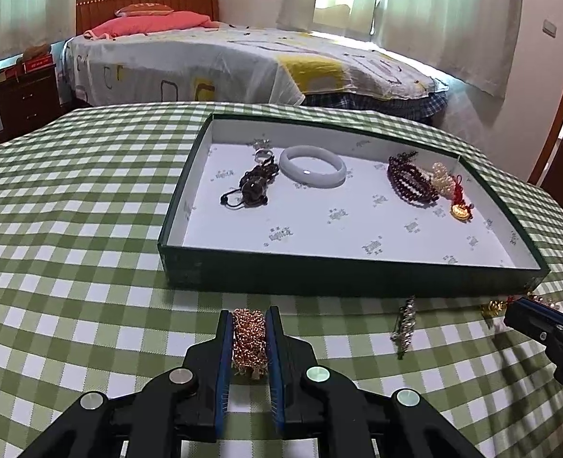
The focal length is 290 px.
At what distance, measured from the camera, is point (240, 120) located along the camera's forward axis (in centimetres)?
30.7

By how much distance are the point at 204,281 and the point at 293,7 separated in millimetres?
2292

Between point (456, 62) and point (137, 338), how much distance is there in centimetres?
189.0

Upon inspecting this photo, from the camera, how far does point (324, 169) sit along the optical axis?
0.984 ft

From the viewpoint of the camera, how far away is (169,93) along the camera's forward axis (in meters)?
0.763

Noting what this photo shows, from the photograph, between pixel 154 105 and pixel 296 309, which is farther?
pixel 154 105

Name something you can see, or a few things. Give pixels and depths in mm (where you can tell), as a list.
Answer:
- dark red bead bracelet (408, 179)
- bed (237, 59): 573 mm
- nightstand (29, 93): 1193 mm
- rose-gold chain bracelet (249, 344)
- dark green tray (294, 273): 160 mm
- pale jade bangle (312, 165)

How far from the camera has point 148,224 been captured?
0.205 meters

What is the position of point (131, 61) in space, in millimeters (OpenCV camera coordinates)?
(-532, -633, 850)

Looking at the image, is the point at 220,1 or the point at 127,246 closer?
the point at 127,246

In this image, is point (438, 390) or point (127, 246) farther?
point (127, 246)

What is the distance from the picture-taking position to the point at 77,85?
1318 millimetres

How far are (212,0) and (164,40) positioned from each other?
216.0 centimetres

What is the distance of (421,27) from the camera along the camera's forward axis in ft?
4.149

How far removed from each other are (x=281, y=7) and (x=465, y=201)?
2.239 metres

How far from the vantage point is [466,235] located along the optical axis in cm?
25.9

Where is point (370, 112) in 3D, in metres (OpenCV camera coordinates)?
(0.186, -0.239, 0.552)

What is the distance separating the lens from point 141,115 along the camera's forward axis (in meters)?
0.370
